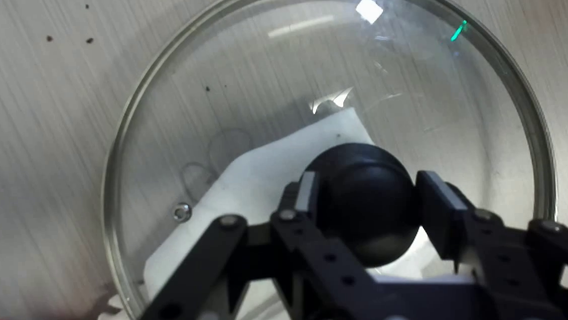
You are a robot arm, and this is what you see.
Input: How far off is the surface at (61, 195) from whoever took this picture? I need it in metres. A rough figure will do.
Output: around 0.23 m
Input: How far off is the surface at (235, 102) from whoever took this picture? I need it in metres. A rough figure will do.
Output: around 0.23 m
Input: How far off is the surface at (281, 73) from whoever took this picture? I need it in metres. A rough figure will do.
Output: around 0.23 m
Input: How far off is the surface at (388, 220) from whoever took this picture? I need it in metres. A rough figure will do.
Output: around 0.15 m
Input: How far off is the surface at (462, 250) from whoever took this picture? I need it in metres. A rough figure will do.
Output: around 0.11 m
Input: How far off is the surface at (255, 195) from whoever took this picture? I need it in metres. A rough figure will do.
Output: around 0.21 m
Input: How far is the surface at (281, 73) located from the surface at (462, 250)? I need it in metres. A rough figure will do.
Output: around 0.15 m
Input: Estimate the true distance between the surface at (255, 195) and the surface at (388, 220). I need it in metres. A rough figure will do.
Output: around 0.08 m
